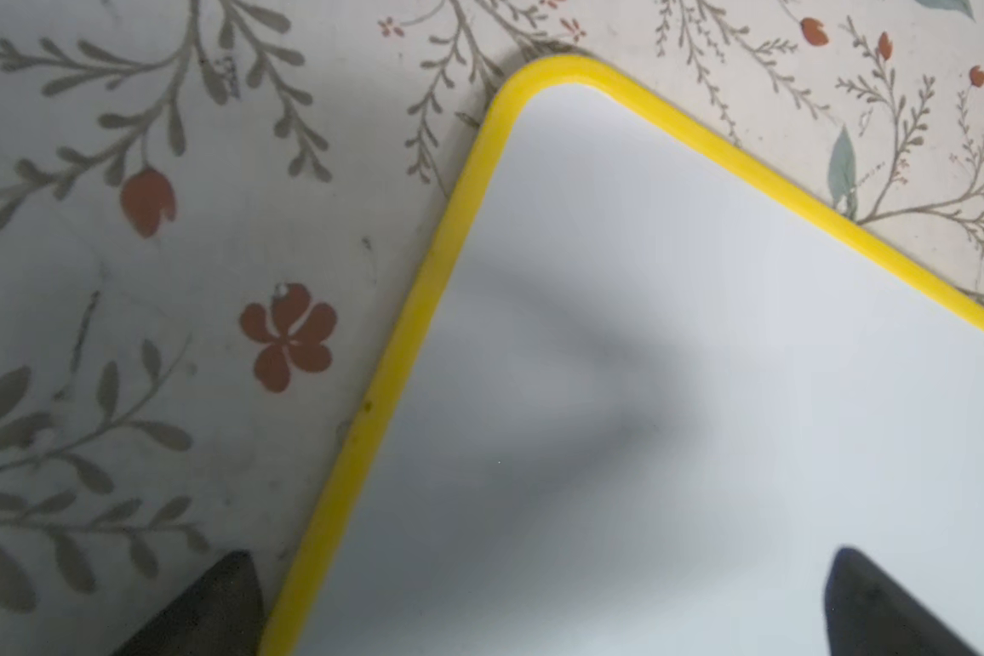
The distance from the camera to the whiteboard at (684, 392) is 0.132 m.
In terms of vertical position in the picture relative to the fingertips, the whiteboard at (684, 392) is further up.
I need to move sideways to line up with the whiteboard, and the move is 0.034 m right.
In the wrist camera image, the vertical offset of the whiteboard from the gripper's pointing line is 0.002 m up.
